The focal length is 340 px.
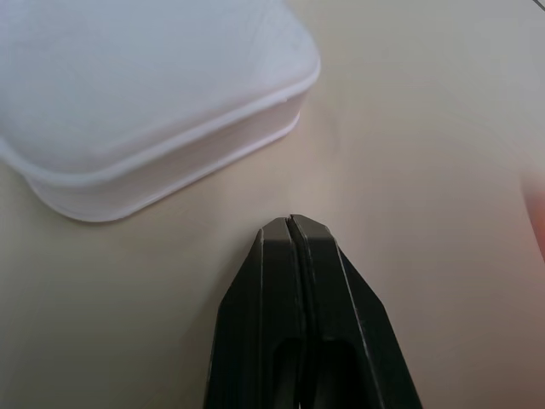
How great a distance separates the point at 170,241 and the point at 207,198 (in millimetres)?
16

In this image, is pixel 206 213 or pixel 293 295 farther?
pixel 206 213

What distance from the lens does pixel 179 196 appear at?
96 mm

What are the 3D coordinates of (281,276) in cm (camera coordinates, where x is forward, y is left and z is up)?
(6.6, -0.3, -1.4)

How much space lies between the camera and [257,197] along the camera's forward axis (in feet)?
0.335

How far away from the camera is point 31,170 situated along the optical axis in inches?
2.67

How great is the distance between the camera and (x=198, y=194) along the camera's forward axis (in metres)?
0.097

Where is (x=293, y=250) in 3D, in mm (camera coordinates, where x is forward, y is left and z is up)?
(72, -5, -10)

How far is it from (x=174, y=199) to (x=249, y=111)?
1.28 inches

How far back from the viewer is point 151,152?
73 millimetres

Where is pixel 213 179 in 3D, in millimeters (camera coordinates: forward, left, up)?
(100, 16, 7)

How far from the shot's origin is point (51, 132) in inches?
2.71

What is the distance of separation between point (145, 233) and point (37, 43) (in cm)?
5.2

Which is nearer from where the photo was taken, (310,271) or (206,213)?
(310,271)

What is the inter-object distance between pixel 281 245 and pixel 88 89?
0.056 metres

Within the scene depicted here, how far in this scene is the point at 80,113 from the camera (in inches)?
2.82

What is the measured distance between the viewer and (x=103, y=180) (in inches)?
2.75

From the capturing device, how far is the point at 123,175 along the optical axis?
0.072 metres

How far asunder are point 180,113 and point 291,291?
0.049 m
